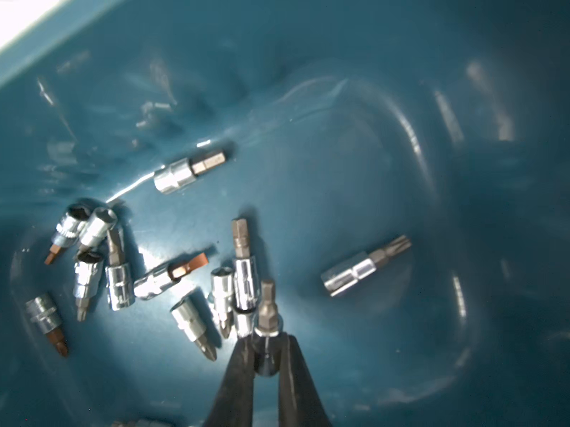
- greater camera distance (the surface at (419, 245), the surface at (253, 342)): the surface at (419, 245)
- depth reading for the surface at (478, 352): 11.6 cm
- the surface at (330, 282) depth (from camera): 10.7 cm
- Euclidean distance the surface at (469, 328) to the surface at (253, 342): 9.9 cm
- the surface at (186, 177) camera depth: 10.5 cm
